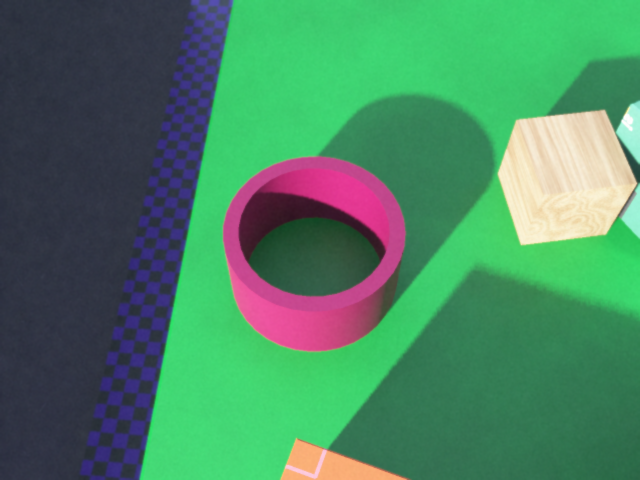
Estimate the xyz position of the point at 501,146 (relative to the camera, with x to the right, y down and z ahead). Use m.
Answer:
(0.112, -0.058, 0.472)

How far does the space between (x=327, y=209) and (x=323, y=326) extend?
3.36 inches

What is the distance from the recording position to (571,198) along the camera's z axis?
400 millimetres

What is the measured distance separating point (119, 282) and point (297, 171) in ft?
3.534

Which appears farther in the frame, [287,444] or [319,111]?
[319,111]

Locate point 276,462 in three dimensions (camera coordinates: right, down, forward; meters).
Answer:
(-0.021, 0.108, 0.371)

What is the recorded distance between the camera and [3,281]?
93.3 centimetres

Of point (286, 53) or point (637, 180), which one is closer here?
point (637, 180)

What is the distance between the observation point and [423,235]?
43.9 cm

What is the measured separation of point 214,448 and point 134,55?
45.83 inches

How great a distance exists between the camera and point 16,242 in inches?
37.90

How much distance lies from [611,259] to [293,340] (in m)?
0.187

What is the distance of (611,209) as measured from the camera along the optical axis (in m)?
0.416

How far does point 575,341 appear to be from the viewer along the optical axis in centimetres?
40.5

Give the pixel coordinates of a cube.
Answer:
(564, 177)

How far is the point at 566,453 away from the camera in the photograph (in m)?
0.374

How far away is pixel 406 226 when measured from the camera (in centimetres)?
44.2

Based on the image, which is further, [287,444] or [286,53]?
[286,53]
